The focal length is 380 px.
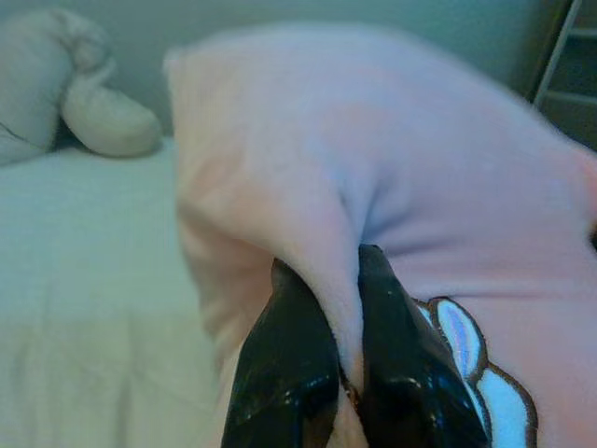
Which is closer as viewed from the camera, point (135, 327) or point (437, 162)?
point (437, 162)

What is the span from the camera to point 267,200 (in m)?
0.085

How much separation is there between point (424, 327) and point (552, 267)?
9.2cm

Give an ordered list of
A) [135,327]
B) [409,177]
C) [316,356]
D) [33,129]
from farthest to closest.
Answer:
[33,129]
[135,327]
[409,177]
[316,356]

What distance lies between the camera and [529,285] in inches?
4.72

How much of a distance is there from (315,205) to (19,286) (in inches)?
20.73

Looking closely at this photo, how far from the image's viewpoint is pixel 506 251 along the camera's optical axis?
4.91 inches

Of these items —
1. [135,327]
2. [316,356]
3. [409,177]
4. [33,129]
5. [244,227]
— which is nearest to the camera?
[316,356]

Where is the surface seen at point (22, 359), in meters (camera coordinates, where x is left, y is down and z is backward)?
(0.273, 0.130, -0.375)

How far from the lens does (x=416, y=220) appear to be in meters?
0.115

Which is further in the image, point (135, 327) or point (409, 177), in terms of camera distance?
point (135, 327)

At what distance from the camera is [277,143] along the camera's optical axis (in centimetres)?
10.5

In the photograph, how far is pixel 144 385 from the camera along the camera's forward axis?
0.364 metres

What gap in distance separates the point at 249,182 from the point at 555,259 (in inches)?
4.30

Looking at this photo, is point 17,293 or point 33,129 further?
point 33,129

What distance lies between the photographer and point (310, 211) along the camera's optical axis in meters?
0.077

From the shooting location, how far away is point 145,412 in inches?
13.42

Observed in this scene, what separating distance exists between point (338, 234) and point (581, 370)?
8.1cm

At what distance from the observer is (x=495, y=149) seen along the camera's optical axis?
14.8 cm

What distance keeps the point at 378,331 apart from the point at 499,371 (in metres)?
0.054

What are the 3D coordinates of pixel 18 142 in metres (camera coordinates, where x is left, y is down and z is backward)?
(0.596, -0.177, -0.801)

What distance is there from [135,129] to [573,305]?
0.899 metres

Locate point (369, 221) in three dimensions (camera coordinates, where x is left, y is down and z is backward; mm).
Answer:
(-18, -1, -101)
